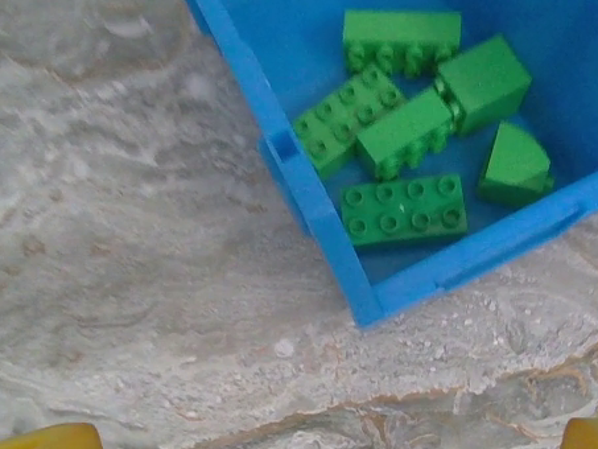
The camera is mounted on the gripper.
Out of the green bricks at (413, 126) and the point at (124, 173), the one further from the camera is the point at (124, 173).
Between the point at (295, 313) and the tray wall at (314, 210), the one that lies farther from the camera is the point at (295, 313).
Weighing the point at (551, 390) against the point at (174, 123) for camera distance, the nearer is the point at (551, 390).
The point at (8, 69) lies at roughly 14 inches from the camera.
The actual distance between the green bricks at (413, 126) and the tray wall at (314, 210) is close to 4 inches.
